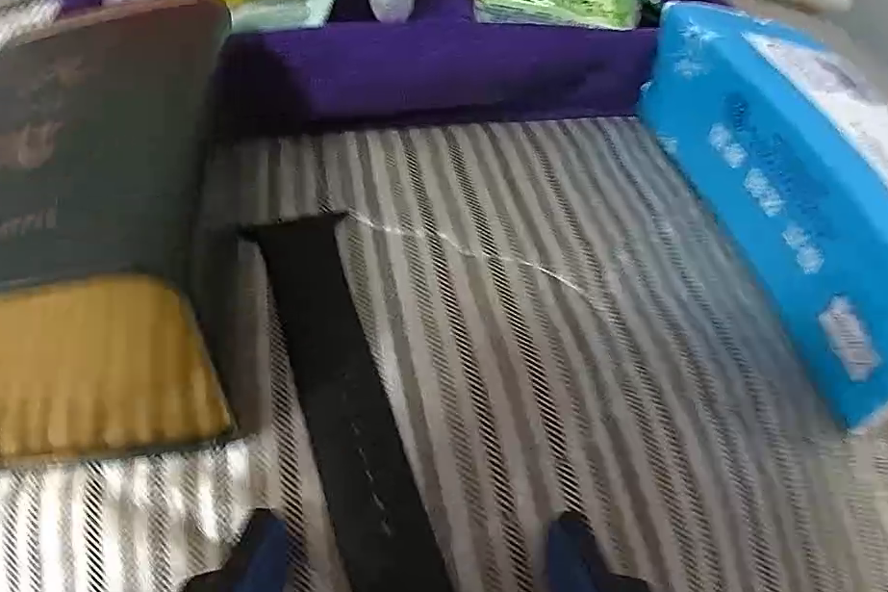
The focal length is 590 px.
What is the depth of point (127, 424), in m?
0.119
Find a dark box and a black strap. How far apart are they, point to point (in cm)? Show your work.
Dark box: at (68, 224), depth ≈ 8.5 cm
Black strap: at (348, 417), depth ≈ 14.1 cm
Difference across the image ≈ 5.5 cm
Depth difference = 14.1 - 8.5 = 5.6 cm
Distance = sqrt(difference across the image^2 + depth difference^2) = sqrt(5.5^2 + 5.6^2) = 7.8 cm
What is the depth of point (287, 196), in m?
0.180
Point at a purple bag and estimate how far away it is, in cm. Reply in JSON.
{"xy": [426, 69], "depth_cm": 18.1}
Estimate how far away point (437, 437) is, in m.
0.140
